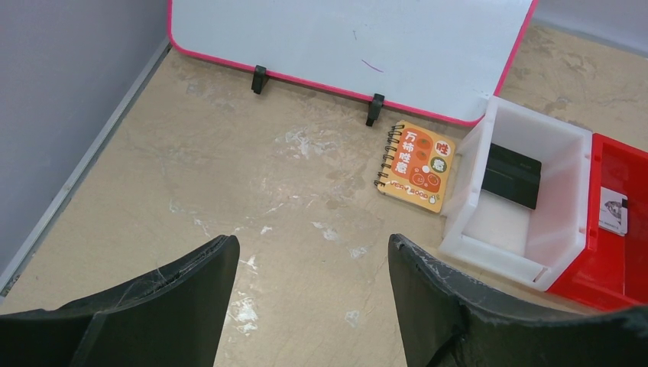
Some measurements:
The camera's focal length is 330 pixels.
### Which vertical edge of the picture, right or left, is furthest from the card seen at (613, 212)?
left

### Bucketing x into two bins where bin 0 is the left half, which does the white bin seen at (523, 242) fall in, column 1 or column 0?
column 1

